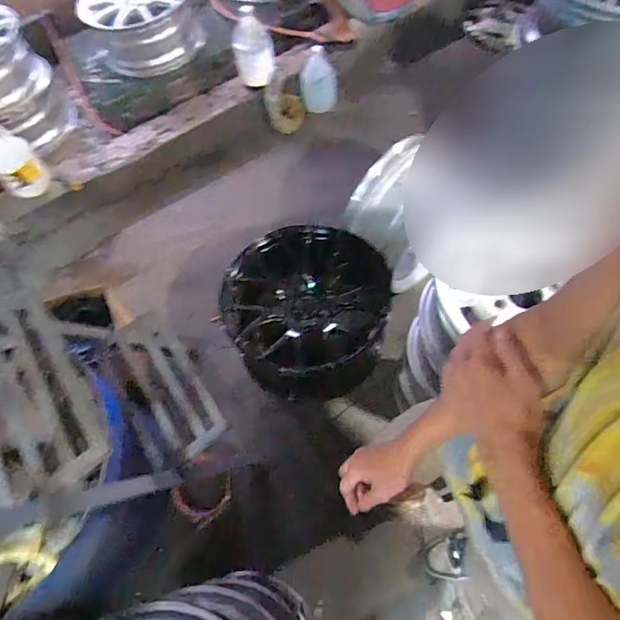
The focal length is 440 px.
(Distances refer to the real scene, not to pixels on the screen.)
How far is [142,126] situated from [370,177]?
969mm

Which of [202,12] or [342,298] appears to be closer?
[342,298]

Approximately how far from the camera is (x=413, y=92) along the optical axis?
1.98 meters

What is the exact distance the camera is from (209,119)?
5.819 feet

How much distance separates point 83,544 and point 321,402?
752 mm

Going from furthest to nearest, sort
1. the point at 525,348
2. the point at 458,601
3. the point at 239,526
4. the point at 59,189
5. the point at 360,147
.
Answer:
the point at 360,147
the point at 59,189
the point at 239,526
the point at 458,601
the point at 525,348

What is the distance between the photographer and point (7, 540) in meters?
0.77

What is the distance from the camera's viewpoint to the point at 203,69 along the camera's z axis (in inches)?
67.45

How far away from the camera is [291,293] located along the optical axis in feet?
4.53

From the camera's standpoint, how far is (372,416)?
4.522 ft

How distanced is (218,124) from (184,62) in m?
0.25

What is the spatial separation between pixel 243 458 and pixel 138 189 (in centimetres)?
122.8

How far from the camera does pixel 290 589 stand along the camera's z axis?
1.16 metres

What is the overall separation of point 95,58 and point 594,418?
2.06 meters

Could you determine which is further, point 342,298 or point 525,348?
point 342,298

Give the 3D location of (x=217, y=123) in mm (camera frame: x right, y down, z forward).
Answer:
(-379, -763, 1795)

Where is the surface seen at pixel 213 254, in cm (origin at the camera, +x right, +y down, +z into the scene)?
(-37.3, -21.3, 169.5)

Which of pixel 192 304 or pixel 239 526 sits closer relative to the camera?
pixel 239 526

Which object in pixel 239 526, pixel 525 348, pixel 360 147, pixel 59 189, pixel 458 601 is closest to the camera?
pixel 525 348

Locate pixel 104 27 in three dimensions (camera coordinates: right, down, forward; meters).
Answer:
(-0.736, -1.009, 1.570)

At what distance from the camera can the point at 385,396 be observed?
1.41 meters

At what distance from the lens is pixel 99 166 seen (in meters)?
1.69

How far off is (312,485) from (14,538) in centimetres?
78.3
